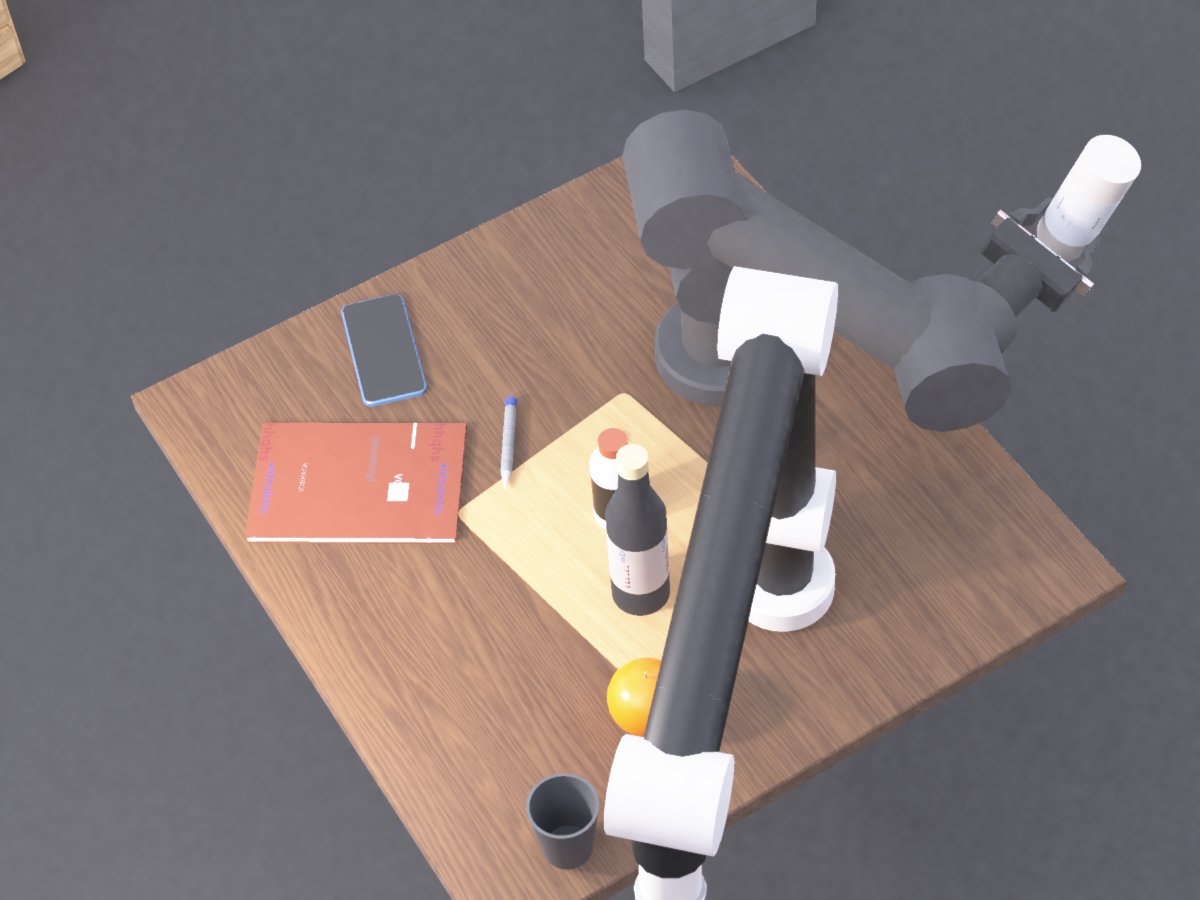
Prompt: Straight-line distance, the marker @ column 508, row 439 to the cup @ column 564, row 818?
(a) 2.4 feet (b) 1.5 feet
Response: b

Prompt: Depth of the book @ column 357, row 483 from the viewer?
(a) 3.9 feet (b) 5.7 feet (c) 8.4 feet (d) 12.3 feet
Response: c

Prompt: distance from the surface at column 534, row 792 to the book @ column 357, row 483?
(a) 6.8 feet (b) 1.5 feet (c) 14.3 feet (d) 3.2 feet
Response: b

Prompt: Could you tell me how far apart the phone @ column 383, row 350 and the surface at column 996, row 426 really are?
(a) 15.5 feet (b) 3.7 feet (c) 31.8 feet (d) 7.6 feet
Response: b

